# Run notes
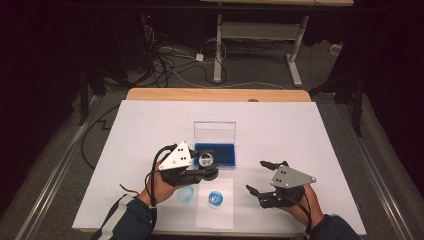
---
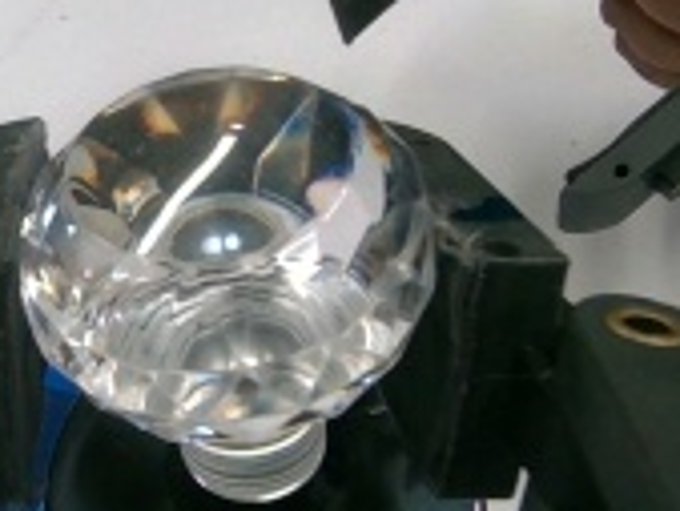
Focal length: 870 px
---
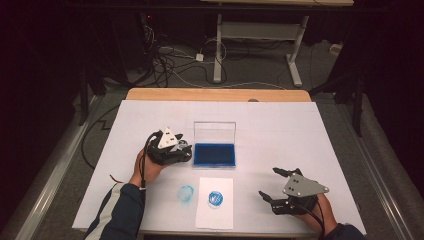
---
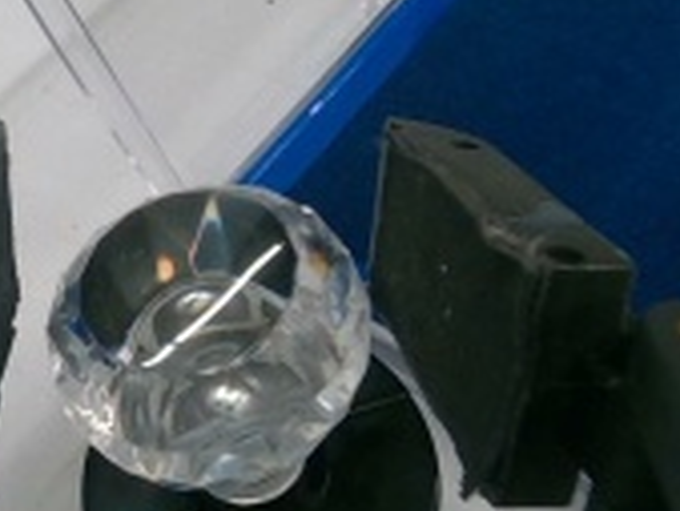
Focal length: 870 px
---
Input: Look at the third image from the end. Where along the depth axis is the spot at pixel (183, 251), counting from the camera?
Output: Its depth is about 87 mm.
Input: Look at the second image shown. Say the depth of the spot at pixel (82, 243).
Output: Maybe 87 mm.
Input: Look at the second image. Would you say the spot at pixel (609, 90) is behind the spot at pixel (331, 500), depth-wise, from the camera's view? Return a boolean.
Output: true
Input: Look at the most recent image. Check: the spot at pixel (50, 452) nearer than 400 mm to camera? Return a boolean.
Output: true
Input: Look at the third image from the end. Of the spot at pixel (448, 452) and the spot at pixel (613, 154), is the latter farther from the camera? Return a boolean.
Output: true
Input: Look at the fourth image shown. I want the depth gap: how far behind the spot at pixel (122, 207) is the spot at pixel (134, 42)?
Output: I'd say 30 mm.
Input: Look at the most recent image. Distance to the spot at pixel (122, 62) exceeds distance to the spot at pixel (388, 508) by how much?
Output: My estimate is 83 mm.
